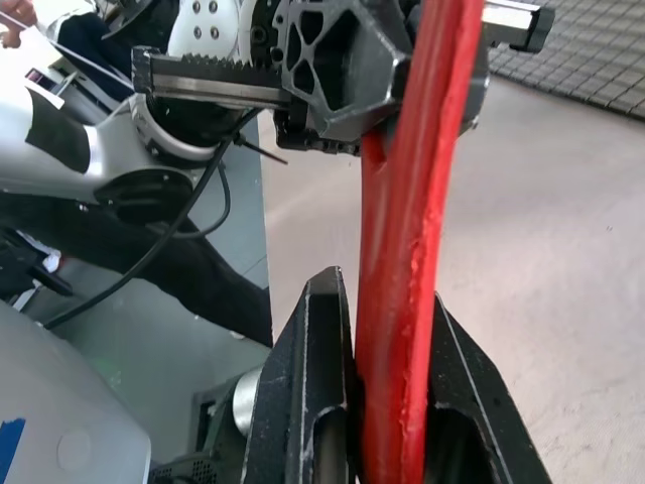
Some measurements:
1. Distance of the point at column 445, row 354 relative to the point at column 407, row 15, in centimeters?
I get 5.7 cm.
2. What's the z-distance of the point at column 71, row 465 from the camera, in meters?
Maybe 0.229 m.
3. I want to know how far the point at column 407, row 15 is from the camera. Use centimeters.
Estimated at 6.4 cm.
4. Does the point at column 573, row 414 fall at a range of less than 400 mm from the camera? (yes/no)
yes
